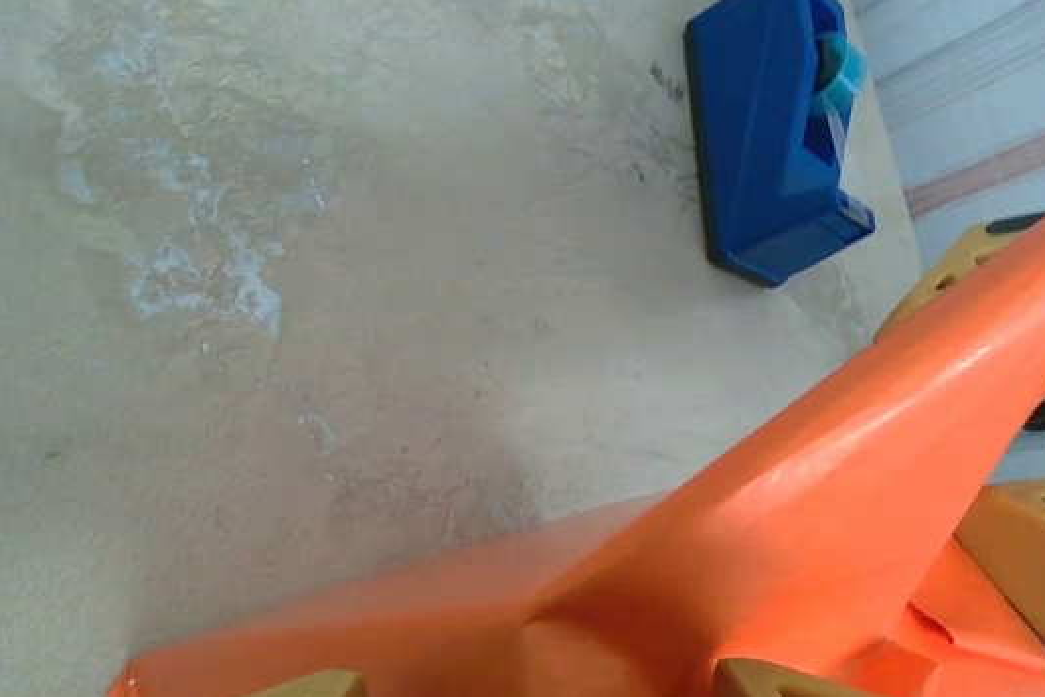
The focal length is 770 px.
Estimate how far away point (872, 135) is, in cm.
61.2
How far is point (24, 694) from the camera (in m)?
0.168
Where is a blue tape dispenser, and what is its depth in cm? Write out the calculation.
Pixel: (773, 125)
Endpoints: (693, 131), (852, 114)
Size in the image = sqrt((852 - 693)^2 + (131 - 114)^2) = 160 px
Real size: about 8.3 cm
Depth = focal length * real size / size in the image = 770 * 8.3 / 160 = 39.9 cm
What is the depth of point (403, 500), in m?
0.245
